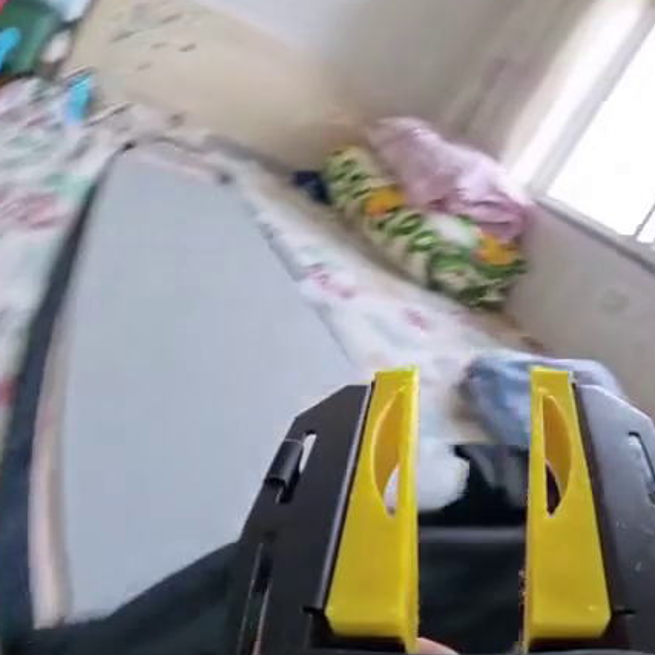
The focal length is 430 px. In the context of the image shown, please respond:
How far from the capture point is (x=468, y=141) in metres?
2.85

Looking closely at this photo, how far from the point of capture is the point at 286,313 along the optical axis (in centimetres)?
105.6

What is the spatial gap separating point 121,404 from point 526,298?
88.15 inches

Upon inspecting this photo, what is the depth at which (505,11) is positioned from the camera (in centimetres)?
285.0

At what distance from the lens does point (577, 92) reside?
2.38 m

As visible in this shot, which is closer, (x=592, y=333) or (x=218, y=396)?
(x=218, y=396)

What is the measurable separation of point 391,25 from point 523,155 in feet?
4.63

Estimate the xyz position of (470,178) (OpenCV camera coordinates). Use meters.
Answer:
(0.689, -0.775, 2.061)

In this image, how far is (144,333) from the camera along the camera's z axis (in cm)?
73.6

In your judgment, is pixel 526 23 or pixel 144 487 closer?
pixel 144 487

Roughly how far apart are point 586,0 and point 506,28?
67.9 centimetres

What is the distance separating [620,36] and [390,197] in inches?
86.25

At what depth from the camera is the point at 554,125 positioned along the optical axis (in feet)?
8.09

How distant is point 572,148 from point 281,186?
198.1 cm

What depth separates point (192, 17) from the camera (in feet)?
7.74

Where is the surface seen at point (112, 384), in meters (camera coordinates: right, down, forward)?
(-0.312, 0.073, 0.599)

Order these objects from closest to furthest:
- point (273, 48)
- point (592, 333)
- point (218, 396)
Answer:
point (218, 396) < point (592, 333) < point (273, 48)

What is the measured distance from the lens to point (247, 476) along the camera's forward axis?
22.12 inches

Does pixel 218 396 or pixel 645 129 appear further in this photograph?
pixel 645 129

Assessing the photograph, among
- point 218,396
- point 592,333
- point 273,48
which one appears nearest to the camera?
point 218,396

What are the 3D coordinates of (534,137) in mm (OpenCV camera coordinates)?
(1276, -1297, 2473)

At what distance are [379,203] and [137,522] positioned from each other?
2059 millimetres

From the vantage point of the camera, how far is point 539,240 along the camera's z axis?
7.543 feet
